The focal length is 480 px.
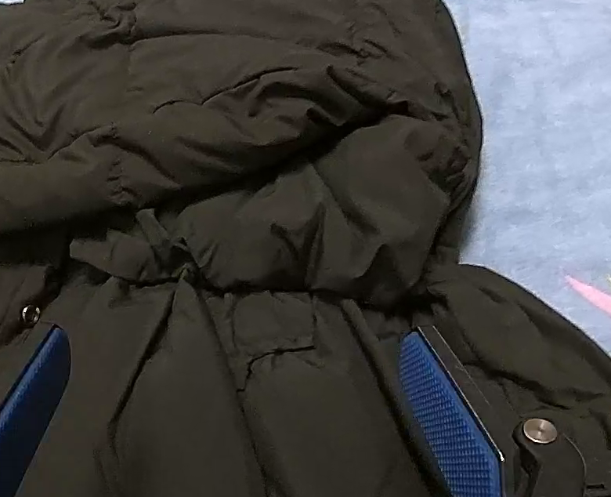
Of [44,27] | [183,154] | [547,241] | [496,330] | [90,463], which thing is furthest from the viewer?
[44,27]

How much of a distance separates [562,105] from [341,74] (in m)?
0.197

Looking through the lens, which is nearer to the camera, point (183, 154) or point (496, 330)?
point (496, 330)

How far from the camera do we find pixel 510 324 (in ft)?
0.588

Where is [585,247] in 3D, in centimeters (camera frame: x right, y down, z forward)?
(15.8, 0.3, 23.8)

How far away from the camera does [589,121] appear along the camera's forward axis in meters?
0.288

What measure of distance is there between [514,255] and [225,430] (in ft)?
0.556

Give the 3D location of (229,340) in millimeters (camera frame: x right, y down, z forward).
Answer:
(-30, 37, 191)

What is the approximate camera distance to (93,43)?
24.6 centimetres

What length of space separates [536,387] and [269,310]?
0.112 meters

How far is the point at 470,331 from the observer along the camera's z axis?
0.590 ft

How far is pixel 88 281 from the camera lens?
0.705ft

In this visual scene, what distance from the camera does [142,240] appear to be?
0.696 feet

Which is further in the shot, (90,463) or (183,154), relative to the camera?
(183,154)

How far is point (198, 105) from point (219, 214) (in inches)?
2.01

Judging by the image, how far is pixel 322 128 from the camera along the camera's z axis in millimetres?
207

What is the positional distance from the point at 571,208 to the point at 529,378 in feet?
0.441

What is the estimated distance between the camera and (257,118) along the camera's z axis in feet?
0.666

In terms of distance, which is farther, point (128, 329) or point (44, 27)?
point (44, 27)

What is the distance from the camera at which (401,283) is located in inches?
7.41

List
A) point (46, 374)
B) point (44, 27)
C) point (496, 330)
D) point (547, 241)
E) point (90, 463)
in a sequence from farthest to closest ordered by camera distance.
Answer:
point (44, 27)
point (547, 241)
point (496, 330)
point (90, 463)
point (46, 374)

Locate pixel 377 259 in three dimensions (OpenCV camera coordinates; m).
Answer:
(0.028, 0.004, 0.186)

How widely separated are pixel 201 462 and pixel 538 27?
0.400 m
